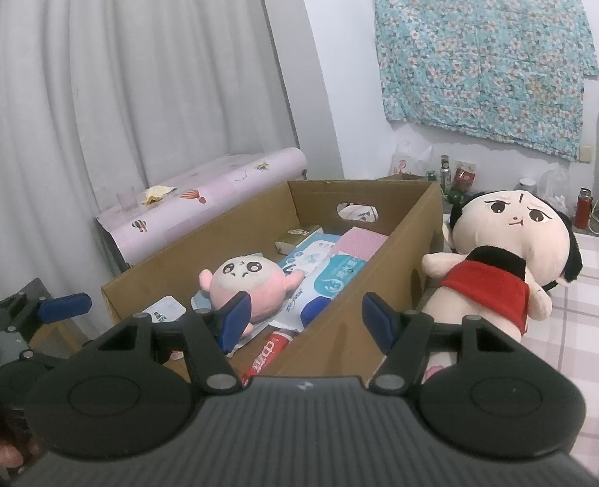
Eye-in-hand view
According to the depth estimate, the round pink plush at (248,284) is 314 mm from the camera.
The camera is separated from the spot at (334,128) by 1345 mm.
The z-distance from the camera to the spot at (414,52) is 1280 mm.
